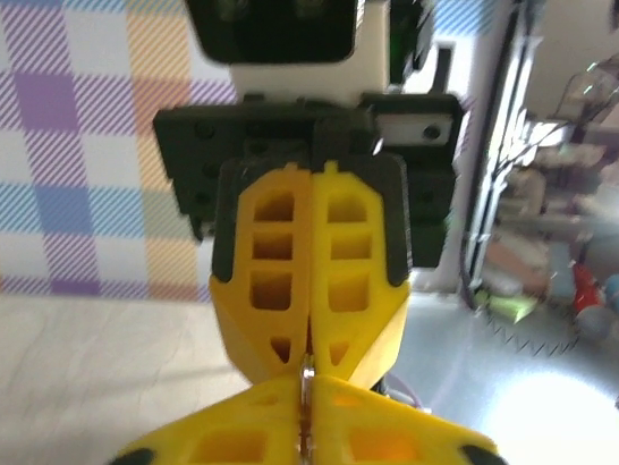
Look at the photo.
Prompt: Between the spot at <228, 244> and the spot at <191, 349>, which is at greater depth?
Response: the spot at <191, 349>

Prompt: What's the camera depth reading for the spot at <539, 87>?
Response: 3.455 meters

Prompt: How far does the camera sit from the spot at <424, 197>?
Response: 0.158 meters

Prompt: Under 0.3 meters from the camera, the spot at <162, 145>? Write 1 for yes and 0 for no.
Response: 1

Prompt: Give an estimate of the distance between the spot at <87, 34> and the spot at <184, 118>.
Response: 0.626 meters

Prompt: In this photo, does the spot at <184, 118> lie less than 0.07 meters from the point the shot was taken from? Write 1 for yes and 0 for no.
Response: 0

